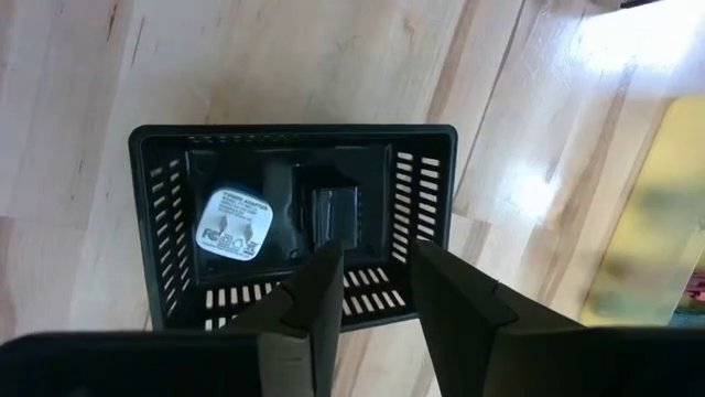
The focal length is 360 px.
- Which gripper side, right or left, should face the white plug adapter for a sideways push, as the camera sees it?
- Left
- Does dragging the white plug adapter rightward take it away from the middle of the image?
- No
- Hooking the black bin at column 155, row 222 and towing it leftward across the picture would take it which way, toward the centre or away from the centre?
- Away from the centre
